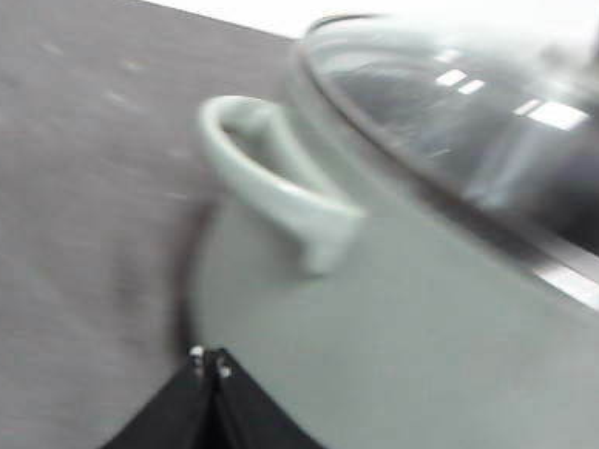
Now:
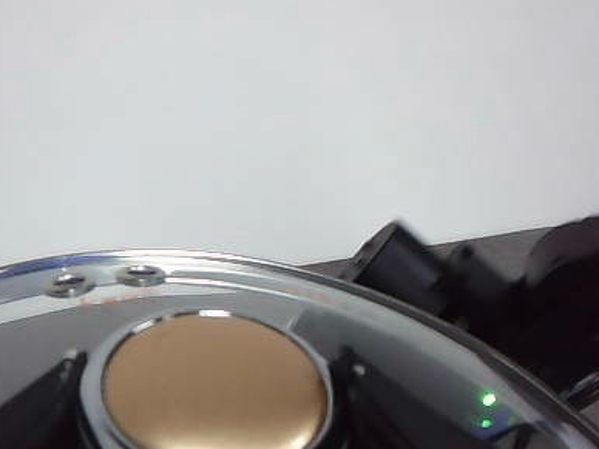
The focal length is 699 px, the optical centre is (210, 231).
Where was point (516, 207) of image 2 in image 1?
out of view
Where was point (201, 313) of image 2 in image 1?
moved
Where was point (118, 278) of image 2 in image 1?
moved
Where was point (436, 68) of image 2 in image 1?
out of view
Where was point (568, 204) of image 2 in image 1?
out of view
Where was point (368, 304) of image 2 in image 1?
moved
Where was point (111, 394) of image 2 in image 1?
moved
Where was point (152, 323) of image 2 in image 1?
moved
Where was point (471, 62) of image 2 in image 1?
out of view
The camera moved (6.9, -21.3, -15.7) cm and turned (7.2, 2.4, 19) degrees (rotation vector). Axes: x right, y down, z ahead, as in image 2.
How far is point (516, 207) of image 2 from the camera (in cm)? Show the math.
In image 1: out of view, so can't triangulate
Estimated depth: about 117.4 cm
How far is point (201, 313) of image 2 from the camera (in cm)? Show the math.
In image 1: it moved, so can't triangulate
Estimated depth: about 12.9 cm
